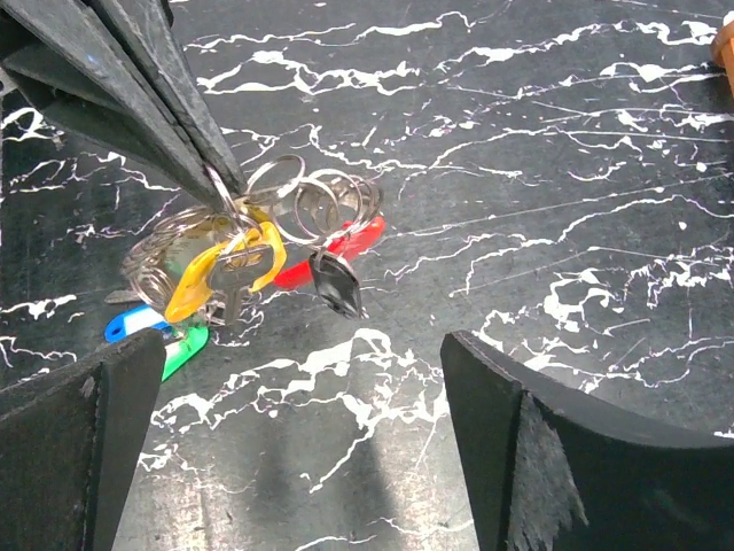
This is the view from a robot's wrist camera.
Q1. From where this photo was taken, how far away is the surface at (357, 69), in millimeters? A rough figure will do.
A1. approximately 350 mm

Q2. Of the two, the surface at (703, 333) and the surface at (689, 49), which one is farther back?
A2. the surface at (689, 49)

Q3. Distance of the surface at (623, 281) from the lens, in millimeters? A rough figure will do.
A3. approximately 305 mm

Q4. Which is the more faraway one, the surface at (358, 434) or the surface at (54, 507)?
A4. the surface at (358, 434)

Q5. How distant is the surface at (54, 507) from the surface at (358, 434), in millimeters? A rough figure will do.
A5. approximately 188 mm

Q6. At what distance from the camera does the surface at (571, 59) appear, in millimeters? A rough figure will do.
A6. approximately 368 mm

